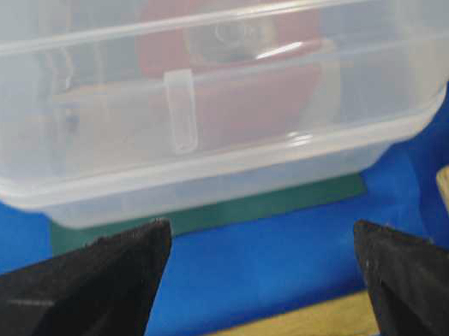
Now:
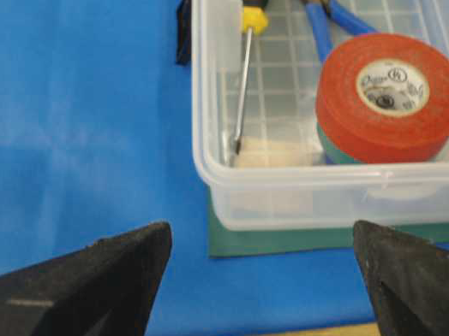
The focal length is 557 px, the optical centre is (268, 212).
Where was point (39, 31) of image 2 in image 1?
out of view
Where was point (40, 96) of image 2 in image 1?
out of view
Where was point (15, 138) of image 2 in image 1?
out of view
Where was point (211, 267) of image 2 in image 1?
hidden
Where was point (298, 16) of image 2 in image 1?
out of view
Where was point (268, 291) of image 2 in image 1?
hidden
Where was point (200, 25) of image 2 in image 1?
out of view
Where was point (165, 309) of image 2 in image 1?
out of view
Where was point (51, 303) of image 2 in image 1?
on the gripper
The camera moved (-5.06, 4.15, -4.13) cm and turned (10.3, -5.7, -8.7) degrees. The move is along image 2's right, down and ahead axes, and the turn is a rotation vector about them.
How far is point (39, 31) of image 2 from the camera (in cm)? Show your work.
In image 1: out of view, so can't triangulate
Depth by eye ≈ 41.2 cm
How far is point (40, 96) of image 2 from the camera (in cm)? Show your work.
In image 1: out of view, so can't triangulate
Depth by eye ≈ 38.3 cm
